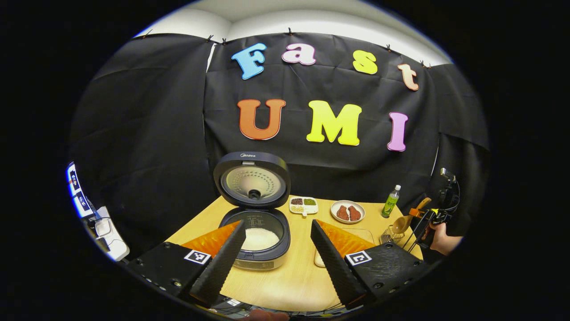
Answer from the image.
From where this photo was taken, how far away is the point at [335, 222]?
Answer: 0.566 m
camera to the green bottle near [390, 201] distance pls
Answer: 0.526 m
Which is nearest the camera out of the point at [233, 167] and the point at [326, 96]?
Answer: the point at [233, 167]
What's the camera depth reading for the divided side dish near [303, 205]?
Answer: 0.690 m
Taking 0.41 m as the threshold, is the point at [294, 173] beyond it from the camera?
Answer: yep
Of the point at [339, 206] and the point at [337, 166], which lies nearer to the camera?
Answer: the point at [339, 206]
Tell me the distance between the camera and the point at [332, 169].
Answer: 0.851 m
